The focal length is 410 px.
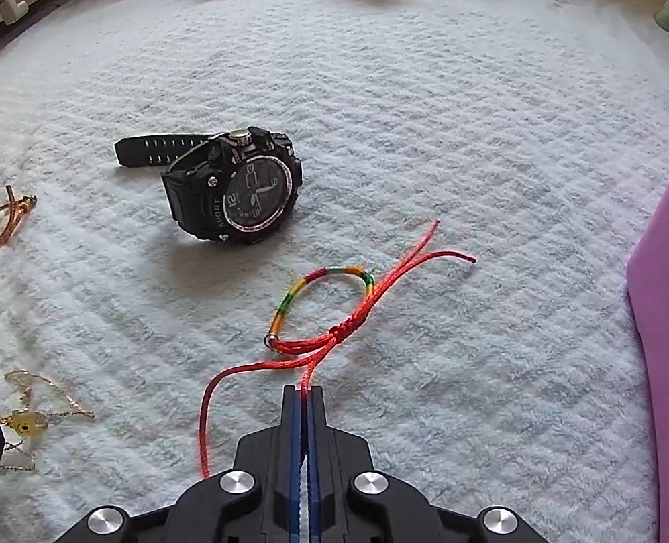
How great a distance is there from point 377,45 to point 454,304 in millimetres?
272

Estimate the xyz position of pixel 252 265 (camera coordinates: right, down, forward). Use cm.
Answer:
(-3.7, -0.3, 18.4)

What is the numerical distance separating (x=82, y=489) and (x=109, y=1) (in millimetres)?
874

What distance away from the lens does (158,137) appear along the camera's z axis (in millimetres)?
230

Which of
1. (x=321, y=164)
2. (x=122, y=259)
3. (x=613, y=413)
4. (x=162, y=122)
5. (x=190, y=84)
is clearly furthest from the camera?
(x=190, y=84)

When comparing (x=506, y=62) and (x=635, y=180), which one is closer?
(x=635, y=180)

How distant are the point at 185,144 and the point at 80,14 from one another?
0.707 metres

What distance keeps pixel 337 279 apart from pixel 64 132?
10.90 inches

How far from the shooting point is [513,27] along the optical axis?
0.393 m

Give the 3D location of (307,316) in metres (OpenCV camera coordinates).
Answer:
(-0.011, 0.018, 0.167)

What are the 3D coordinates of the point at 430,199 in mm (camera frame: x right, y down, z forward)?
(50, -38, 209)

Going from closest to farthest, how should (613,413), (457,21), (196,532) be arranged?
(196,532) < (613,413) < (457,21)

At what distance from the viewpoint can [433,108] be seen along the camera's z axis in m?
0.264

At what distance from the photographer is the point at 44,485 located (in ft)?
0.387

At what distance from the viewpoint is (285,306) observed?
0.168m

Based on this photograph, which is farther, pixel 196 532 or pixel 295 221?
pixel 295 221

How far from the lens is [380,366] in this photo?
0.153 meters

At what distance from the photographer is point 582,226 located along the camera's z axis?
0.652ft

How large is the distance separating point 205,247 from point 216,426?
8.8cm

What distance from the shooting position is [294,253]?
0.188 meters

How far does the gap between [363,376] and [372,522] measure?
8.3cm

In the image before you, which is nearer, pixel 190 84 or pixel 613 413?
pixel 613 413

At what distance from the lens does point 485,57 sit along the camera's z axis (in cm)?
32.9
